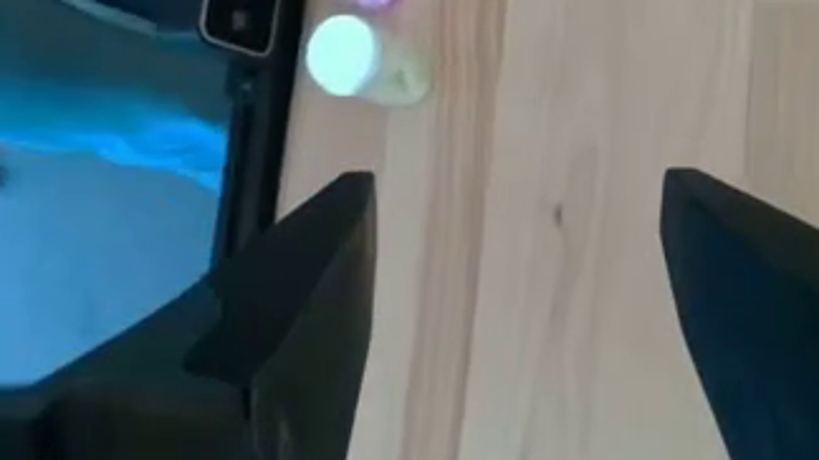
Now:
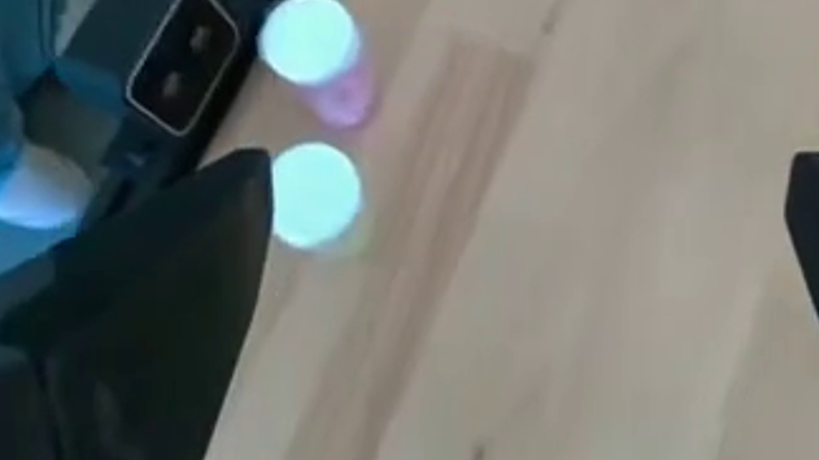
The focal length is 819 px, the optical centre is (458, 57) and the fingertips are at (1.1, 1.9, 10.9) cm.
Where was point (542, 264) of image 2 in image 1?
[565, 55]
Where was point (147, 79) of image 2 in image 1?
[216, 21]
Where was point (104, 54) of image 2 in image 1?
[181, 13]
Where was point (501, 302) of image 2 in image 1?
[541, 94]
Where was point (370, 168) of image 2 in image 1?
[412, 28]
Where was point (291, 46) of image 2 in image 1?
out of view
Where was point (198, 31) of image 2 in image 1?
out of view
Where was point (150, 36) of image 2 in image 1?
out of view
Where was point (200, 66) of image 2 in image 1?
[258, 0]
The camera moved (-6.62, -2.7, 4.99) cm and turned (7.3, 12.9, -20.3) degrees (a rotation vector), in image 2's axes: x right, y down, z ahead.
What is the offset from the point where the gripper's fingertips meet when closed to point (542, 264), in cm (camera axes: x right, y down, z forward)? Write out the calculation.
In image 1: (565, 55)
Lens distortion: small
With the camera's turn undone = (565, 55) rotated by (-7.3, -12.9, 20.3) degrees = (359, 163)
Disparity in x = 359 - 542 = -183 px
Pixels from centre = 359 - 458 = -99 px
Depth = (focal length * move right - pixels from centre * move ahead) / disparity = (819 * (-6.62) - (-99) * 4.99) / (-183) = (-5421.78 - (-494.01)) / (-183) = -4927.77 / (-183) = 26.9 cm
Right of the camera = (x - centre x) * depth / focal length = (542 - 458) * 26.9 / 819 = 2.8 cm
Down from the camera = (y - centre y) * depth / focal length = (264 - 57) * 26.9 / 819 = 6.8 cm
From the fingertips = (right, down, depth) - fingertips = (2.8, 6.8, 26.9) - (1.1, 1.9, 10.9) = (1.7, 4.9, 16.0) cm
Would closing now pinch that exact spot? no
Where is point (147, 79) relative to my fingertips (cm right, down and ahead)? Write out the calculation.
In image 1: (216, 21)
Lens distortion: small
With the camera's turn undone = (216, 21) rotated by (-7.3, -12.9, 20.3) degrees = (15, 1)
Disparity in x = 15 - 147 = -132 px
Pixels from centre = 15 - 458 = -443 px
Depth = (focal length * move right - pixels from centre * move ahead) / disparity = (819 * (-6.62) - (-443) * 4.99) / (-132) = (-5421.78 - (-2210.57)) / (-132) = -3211.21 / (-132) = 24.3 cm
Right of the camera = (x - centre x) * depth / focal length = (147 - 458) * 24.3 / 819 = -9.2 cm
Down from the camera = (y - centre y) * depth / focal length = (79 - 57) * 24.3 / 819 = 0.7 cm
From the fingertips = (right, down, depth) - fingertips = (-9.2, 0.7, 24.3) - (1.1, 1.9, 10.9) = (-10.3, -1.2, 13.4) cm
Would closing now pinch that exact spot? no
